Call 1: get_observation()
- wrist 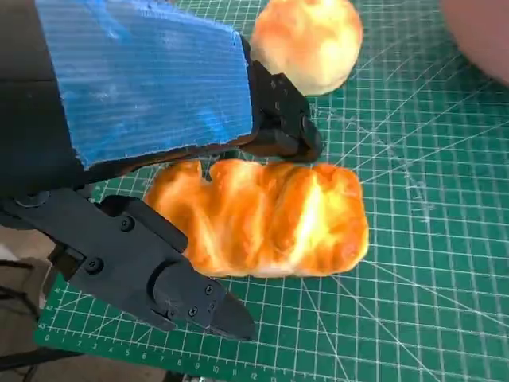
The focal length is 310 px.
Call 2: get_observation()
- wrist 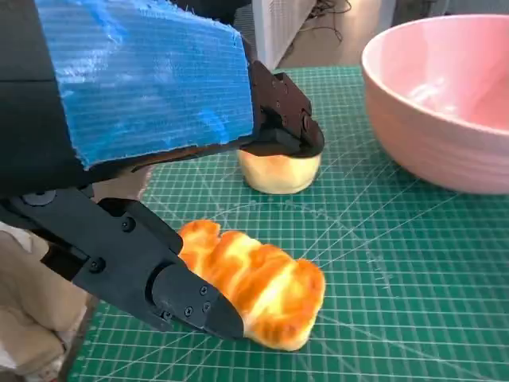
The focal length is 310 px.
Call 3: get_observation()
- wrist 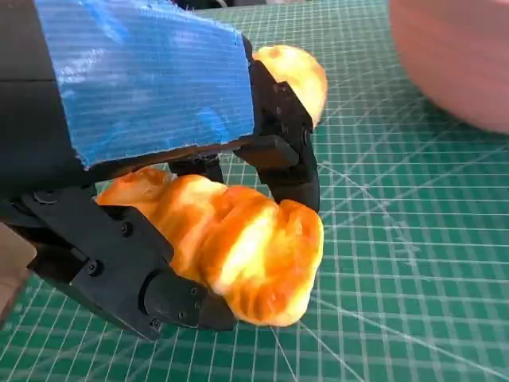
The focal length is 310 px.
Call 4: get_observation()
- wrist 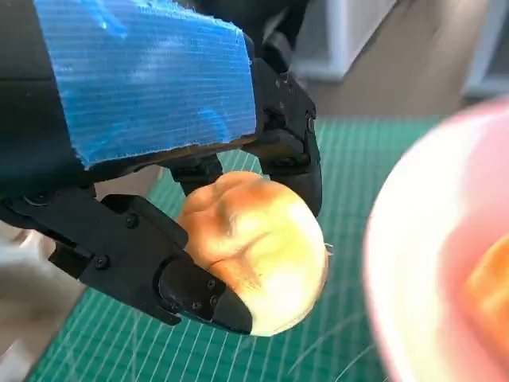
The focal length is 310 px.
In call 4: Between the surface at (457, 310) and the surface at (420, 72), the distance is 1.59 m.
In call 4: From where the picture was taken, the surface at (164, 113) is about 0.07 m away.
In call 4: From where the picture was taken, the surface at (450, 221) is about 0.16 m away.
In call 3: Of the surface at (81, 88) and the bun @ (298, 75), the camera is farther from the bun @ (298, 75).
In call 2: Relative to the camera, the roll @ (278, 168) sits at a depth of 0.27 m.
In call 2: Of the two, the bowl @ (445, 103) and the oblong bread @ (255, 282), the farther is the bowl.
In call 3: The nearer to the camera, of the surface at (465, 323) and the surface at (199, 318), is the surface at (199, 318).
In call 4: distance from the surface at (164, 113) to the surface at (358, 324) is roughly 0.17 m
